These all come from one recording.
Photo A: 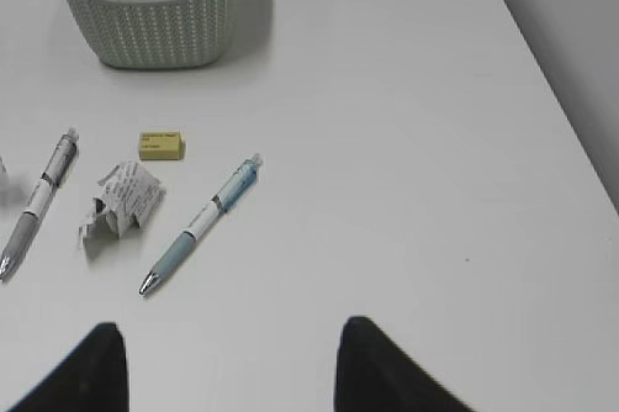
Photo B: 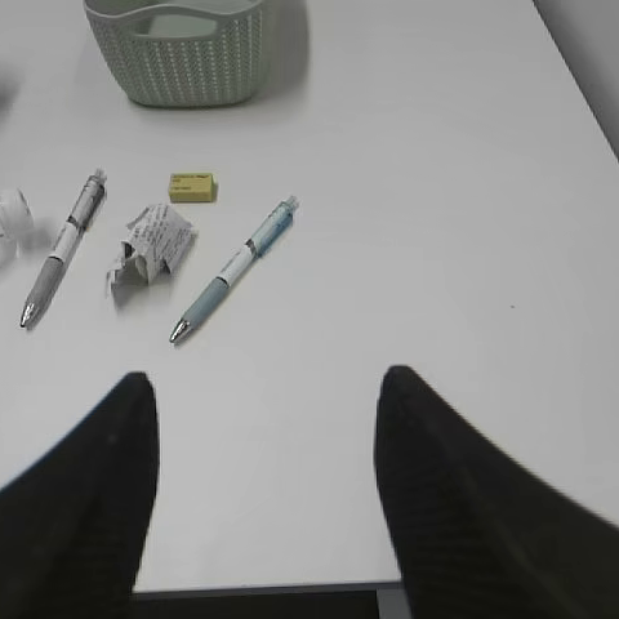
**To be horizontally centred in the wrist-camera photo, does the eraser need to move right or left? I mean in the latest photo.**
Right

